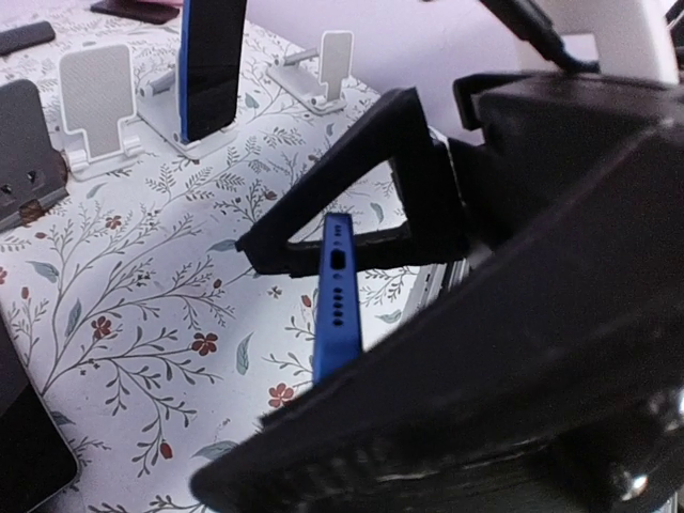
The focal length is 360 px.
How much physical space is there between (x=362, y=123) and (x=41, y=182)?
251 millimetres

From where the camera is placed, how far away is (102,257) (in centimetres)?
23.1

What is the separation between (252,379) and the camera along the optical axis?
232 mm

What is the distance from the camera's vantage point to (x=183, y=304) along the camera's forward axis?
9.48 inches

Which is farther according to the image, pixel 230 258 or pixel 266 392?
pixel 230 258

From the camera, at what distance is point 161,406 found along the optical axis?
0.196m

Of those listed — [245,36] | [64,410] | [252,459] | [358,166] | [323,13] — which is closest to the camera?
[252,459]

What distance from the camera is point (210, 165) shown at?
1.057 ft

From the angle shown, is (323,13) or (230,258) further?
(323,13)

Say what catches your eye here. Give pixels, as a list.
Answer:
- blue-edged phone (336,299)

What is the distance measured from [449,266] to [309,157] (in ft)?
0.624

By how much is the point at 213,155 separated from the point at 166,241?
0.109 metres

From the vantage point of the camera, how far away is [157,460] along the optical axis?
17.7 cm

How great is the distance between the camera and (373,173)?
1.362ft

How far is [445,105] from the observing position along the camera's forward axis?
563mm

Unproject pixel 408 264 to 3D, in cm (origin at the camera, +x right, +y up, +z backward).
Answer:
(2.6, -0.5, -13.4)

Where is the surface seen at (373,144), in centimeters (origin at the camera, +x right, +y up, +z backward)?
(1.1, 3.4, -11.3)

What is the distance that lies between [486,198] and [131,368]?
22.2 cm
